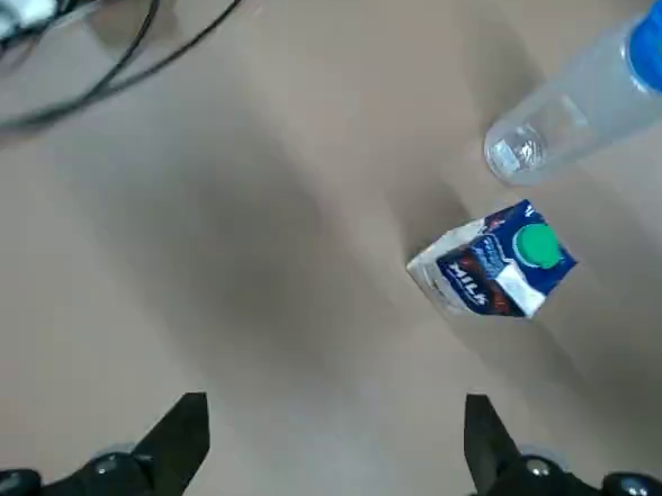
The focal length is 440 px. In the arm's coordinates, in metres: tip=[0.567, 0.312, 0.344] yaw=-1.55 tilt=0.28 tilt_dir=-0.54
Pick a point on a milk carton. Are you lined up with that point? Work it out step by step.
Milk carton: at (492, 261)
Where the gripper would land: (313, 337)
Gap right in the picture ≈ 0.128 m
Gap up in the picture ≈ 0.068 m
Picture right, in the arm's axes = (cos(yaw), sin(yaw)) = (cos(-1.55), sin(-1.55)) = (0.021, -1.000)
Picture up, in the arm's axes = (-sin(yaw), cos(yaw)) = (1.000, 0.021)
Move = gap right × picture right + gap up × picture up = 0.128 × (0.021, -1.000) + 0.068 × (1.000, 0.021) = (0.071, -0.127) m
New position = tip + move = (0.567, 0.312) + (0.071, -0.127) = (0.638, 0.185) m
Length of the move = √(0.071² + (-0.127)²) = 0.145 m
Lined up (within 0.02 m)? 0.145 ≥ 0.02, so no
